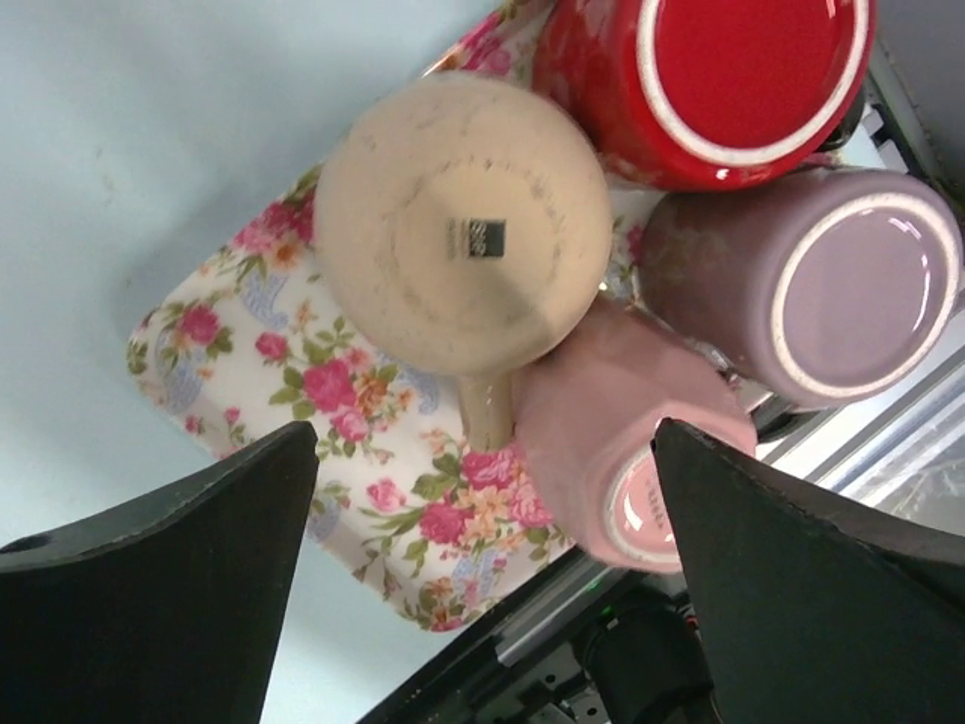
Should a person facing the camera turn right to look at the floral tray at [249, 350]?

yes

A vertical line starts at the photo's centre and slides sideways. To reach a side edge without ever crossing the floral tray at [249, 350], which way should it slide, right or left?

right

